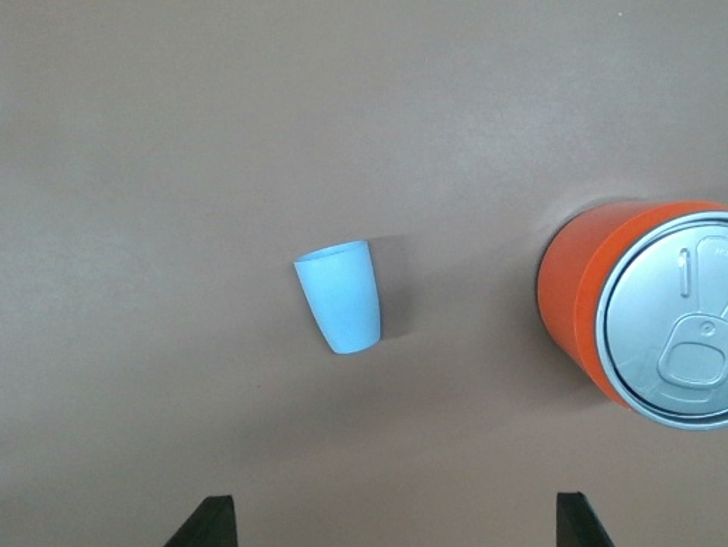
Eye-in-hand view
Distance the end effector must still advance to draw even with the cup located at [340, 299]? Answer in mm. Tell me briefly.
About 391 mm along the axis.

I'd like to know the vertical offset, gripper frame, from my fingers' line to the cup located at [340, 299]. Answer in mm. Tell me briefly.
A correction of 19 mm up.

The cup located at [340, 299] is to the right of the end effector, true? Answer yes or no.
no

